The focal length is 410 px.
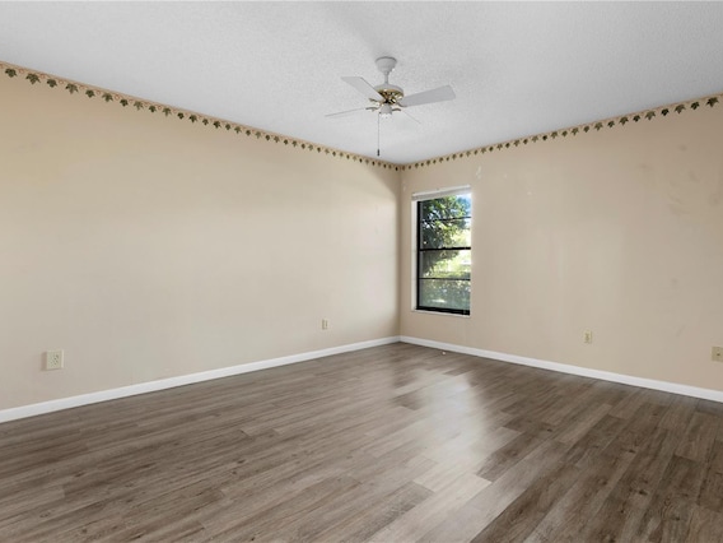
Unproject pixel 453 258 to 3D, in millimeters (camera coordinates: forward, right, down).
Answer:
(5354, 1222, -175)

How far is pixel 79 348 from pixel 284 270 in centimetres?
198

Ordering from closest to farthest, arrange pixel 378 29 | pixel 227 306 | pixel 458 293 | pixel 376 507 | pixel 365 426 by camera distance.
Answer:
1. pixel 376 507
2. pixel 378 29
3. pixel 365 426
4. pixel 227 306
5. pixel 458 293

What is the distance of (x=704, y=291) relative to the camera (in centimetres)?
332

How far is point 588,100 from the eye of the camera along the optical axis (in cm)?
340

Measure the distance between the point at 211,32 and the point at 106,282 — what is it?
84.5 inches

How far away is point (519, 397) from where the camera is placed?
3.41 m

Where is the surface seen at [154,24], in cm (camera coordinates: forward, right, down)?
(244, -121, -144)

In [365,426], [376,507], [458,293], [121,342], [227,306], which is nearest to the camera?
[376,507]

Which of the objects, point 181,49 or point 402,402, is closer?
point 181,49

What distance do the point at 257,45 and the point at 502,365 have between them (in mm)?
3810

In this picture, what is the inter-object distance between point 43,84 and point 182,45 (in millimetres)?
1334

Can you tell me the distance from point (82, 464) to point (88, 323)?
1.34m

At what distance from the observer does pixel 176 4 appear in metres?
2.24

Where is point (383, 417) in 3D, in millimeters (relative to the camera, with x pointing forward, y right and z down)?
(3004, 167, 1072)

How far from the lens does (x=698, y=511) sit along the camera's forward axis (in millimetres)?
1830

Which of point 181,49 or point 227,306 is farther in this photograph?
point 227,306

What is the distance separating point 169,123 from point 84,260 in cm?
141

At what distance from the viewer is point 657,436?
2.62m

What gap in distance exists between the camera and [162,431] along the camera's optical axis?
2800 millimetres

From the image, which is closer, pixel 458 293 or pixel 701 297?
pixel 701 297

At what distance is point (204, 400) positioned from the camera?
3406mm

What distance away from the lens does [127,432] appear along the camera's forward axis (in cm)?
278
